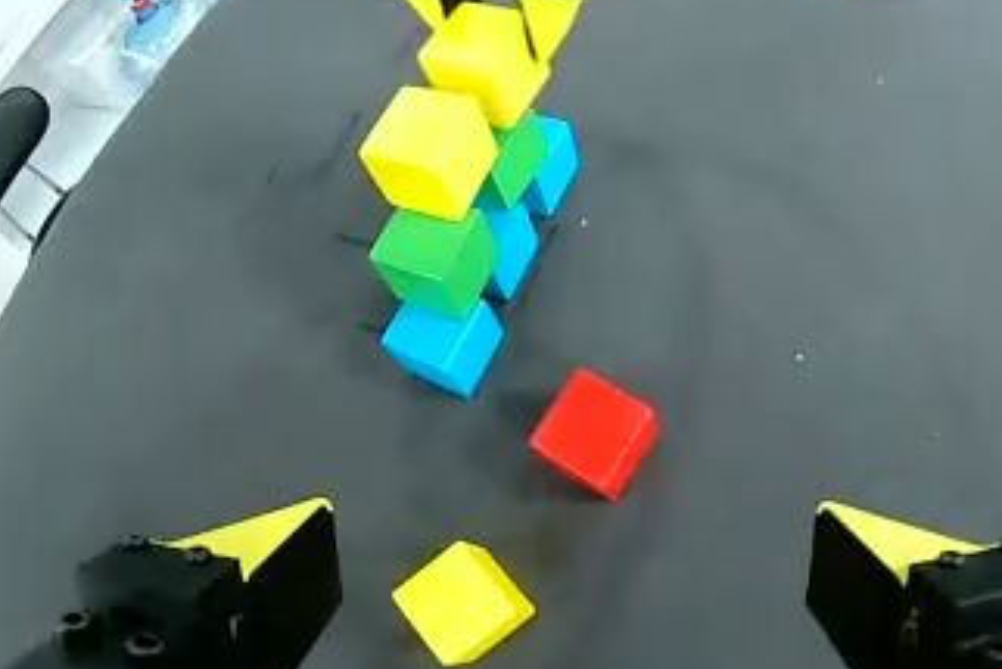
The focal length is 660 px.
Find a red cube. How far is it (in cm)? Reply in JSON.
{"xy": [595, 427], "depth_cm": 20.7}
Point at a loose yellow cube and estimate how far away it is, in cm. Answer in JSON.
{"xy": [465, 602], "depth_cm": 18.4}
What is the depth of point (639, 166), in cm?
28.8
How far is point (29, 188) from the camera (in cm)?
103.2
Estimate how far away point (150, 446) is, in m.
0.257
